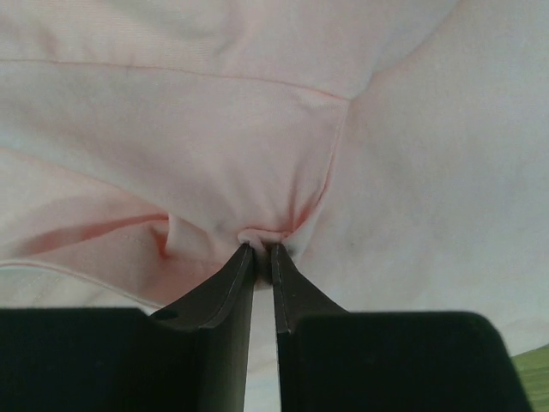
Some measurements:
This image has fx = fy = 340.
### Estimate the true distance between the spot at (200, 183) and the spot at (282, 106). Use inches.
approx. 1.7 inches

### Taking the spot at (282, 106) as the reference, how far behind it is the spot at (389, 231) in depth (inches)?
approx. 0.9 inches

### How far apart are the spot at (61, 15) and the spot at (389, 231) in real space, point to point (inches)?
approx. 5.9 inches

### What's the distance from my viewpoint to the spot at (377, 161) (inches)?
approx. 5.4 inches

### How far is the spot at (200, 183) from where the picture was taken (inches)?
approx. 5.3 inches

